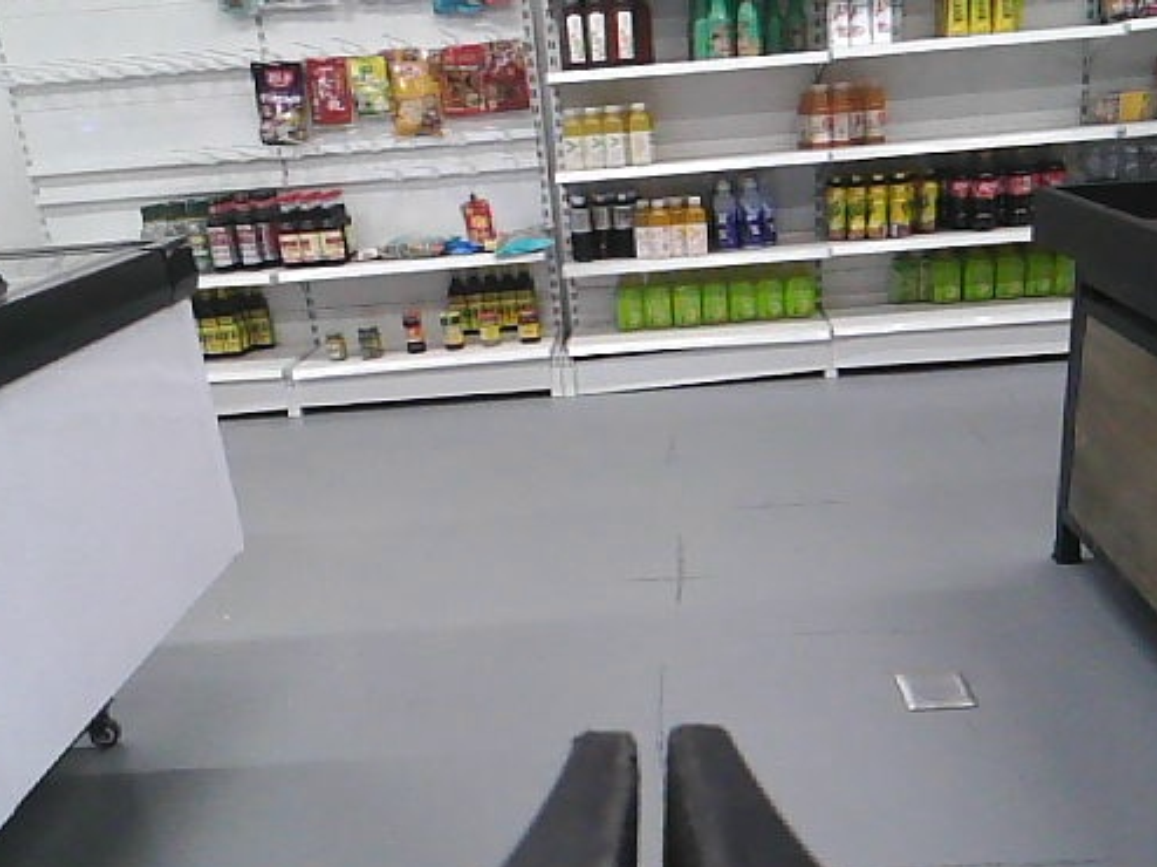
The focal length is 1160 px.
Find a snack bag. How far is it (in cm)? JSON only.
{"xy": [277, 80], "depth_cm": 393.4}
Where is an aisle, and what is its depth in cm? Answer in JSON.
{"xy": [469, 584], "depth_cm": 255.9}
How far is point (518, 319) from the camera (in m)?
4.02
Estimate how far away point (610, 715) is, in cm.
198.8
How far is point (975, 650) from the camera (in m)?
2.10
